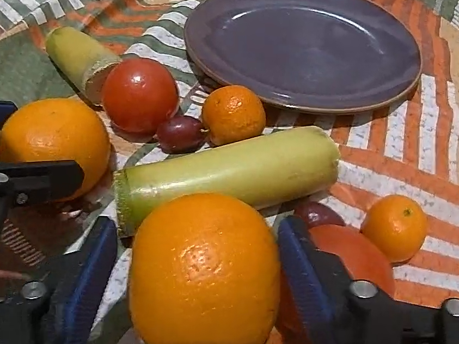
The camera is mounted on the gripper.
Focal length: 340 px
> With col = int(2 * x / width), which index would the purple plate at 318,48 get, column 0 or column 1?
(A) column 0
(B) column 1
B
> Of the two sideways gaps around the purple plate at 318,48, is the gap to the left border the larger one?
(A) yes
(B) no
A
